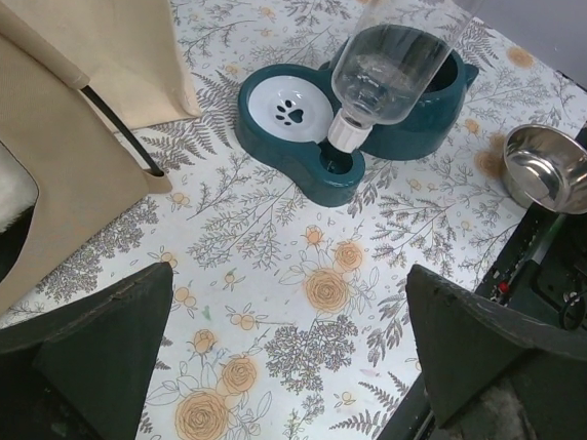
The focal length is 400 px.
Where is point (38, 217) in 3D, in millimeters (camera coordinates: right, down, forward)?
(-179, -1, 278)

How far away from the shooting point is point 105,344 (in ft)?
0.32

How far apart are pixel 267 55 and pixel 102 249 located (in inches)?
11.61

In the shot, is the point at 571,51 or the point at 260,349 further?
the point at 571,51

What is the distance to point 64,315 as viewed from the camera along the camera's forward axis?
0.09 meters

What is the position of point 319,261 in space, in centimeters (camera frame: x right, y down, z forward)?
(2.4, 3.9, 37.6)

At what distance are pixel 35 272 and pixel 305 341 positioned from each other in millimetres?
217

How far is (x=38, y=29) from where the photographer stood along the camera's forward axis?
0.948 feet

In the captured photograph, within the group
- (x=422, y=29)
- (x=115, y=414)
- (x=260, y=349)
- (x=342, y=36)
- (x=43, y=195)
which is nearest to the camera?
(x=115, y=414)

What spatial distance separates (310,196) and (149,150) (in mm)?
166

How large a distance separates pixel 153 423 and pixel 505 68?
0.60 metres

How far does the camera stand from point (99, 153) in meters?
0.29

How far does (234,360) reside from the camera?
324 millimetres

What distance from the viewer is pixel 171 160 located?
395mm

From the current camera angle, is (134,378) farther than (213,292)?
No

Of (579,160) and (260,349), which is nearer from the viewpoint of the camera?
(260,349)

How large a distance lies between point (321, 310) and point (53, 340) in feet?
0.96

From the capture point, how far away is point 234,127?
42.6cm

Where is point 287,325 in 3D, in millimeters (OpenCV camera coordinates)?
(-5, 91, 344)

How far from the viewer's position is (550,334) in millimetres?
83

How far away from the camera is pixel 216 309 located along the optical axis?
0.34 metres

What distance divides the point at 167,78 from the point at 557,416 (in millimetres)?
392

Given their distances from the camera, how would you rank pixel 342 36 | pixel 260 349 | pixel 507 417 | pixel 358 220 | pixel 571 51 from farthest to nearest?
pixel 571 51
pixel 342 36
pixel 358 220
pixel 260 349
pixel 507 417
